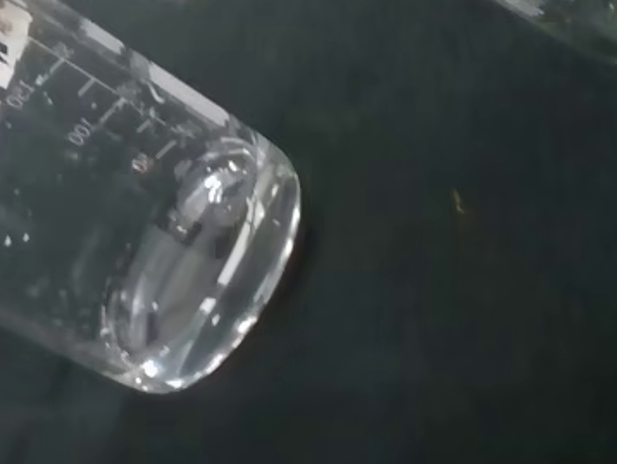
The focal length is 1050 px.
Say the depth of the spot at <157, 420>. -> The scene depth at the spot at <157, 420> is 231 mm.
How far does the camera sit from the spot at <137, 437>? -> The spot at <137, 437> appears at a camera distance of 234 mm.
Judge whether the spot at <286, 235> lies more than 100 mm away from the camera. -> yes
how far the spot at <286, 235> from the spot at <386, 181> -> Between the spot at <286, 235> and the spot at <386, 181>, the distance is 28 mm.
